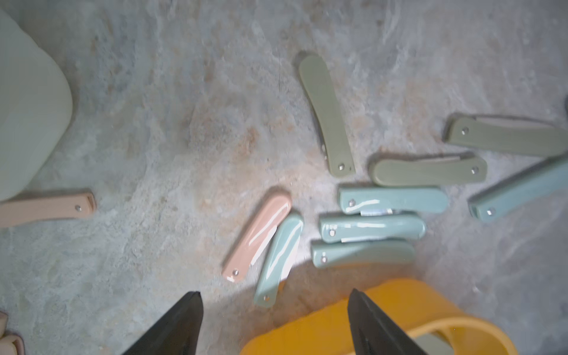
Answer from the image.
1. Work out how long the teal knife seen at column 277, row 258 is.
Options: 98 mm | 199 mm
98 mm
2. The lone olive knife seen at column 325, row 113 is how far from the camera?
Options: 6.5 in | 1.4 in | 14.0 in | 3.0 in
6.5 in
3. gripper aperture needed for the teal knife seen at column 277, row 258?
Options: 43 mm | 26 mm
26 mm
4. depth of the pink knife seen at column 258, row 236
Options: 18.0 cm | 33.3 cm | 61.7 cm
18.0 cm
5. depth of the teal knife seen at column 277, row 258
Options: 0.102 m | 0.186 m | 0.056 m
0.186 m
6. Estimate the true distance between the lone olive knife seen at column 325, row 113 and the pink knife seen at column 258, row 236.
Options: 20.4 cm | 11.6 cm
11.6 cm
